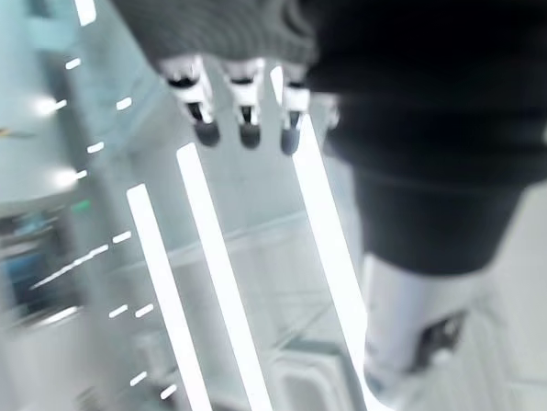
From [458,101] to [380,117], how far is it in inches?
0.59

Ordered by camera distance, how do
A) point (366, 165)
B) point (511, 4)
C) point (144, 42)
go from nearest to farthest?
point (511, 4), point (366, 165), point (144, 42)

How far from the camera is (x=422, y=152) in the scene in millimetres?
62

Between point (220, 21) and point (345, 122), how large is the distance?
37mm

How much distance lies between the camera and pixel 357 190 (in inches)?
5.09

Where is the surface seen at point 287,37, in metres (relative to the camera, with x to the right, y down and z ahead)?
(0.003, -0.037, 0.064)

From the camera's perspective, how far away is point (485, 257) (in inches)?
4.99

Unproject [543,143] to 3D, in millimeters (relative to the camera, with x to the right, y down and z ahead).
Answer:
(57, -13, 57)

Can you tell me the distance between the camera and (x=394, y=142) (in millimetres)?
64

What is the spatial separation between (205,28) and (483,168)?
0.071 m

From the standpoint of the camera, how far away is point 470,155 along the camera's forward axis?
0.196ft

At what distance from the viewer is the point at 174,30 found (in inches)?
3.12

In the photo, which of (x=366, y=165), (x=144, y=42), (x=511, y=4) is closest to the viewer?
(x=511, y=4)

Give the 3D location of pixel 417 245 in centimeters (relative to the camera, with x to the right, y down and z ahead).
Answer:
(6.8, 1.9, 12.8)

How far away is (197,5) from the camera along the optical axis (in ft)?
0.234

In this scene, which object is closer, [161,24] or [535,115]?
[535,115]

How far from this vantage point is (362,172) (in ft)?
0.241

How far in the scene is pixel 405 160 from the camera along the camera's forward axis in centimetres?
6.4

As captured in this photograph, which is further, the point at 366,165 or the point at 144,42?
the point at 144,42

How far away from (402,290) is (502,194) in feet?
0.288

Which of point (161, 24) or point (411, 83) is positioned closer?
point (411, 83)

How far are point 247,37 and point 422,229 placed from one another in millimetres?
104
